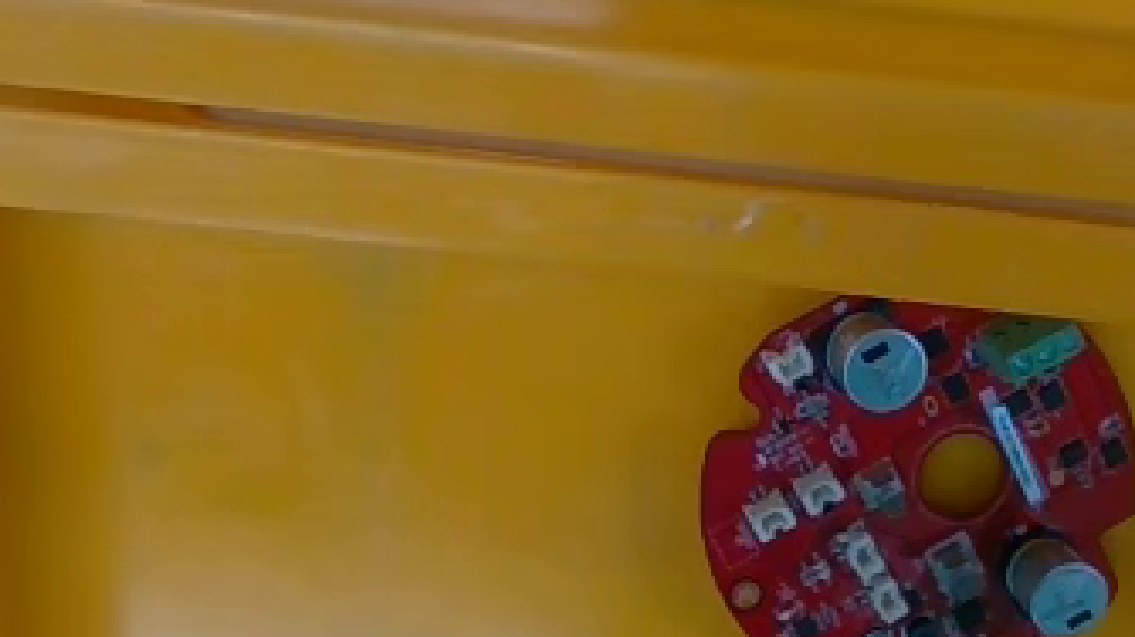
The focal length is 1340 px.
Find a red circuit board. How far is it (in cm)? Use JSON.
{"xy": [1075, 438], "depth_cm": 27.0}
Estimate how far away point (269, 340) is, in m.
0.267
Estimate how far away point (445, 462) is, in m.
0.275
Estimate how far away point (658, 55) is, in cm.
19.0
